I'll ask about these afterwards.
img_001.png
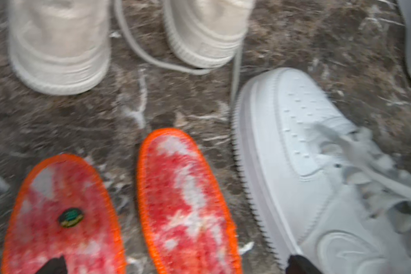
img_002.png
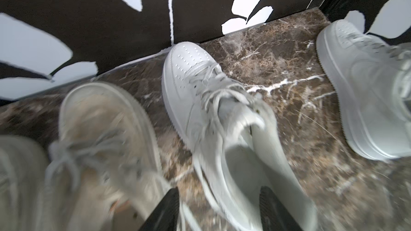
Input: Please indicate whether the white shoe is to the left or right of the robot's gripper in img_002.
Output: right
